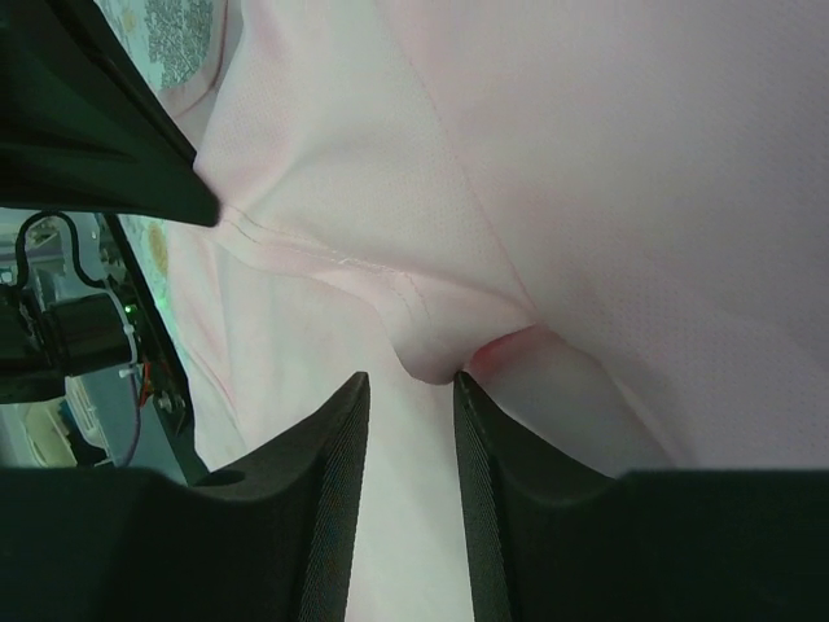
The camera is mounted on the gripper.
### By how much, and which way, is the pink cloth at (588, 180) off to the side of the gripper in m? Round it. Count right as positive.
+0.04

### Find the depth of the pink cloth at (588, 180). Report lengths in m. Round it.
0.12

